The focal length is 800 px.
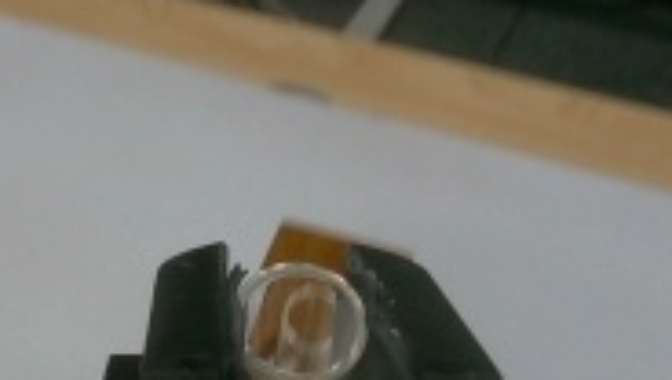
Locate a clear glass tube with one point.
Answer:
(304, 316)

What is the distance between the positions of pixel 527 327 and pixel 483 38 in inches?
57.32

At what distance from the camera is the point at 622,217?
0.36 metres

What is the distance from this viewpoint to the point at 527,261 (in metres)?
0.33

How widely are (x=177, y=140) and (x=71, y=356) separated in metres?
0.13

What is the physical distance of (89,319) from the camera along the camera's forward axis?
28.0cm

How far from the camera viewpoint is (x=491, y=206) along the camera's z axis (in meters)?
0.36

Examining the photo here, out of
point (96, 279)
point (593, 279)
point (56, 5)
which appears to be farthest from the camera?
point (56, 5)

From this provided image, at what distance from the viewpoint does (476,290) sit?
31.7cm

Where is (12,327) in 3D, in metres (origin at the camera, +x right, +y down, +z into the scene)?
(-0.117, 0.049, 0.272)

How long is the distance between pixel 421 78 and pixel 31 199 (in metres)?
0.23

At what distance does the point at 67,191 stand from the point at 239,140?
0.08m

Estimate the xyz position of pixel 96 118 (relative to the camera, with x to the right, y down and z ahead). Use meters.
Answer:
(-0.114, -0.034, 0.370)

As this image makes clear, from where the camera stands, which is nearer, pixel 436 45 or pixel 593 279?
pixel 593 279

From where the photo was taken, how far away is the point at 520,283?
1.061 ft

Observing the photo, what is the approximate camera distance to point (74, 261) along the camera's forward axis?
0.30 meters

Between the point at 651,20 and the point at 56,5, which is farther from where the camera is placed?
the point at 651,20

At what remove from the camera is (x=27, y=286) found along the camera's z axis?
0.944 feet
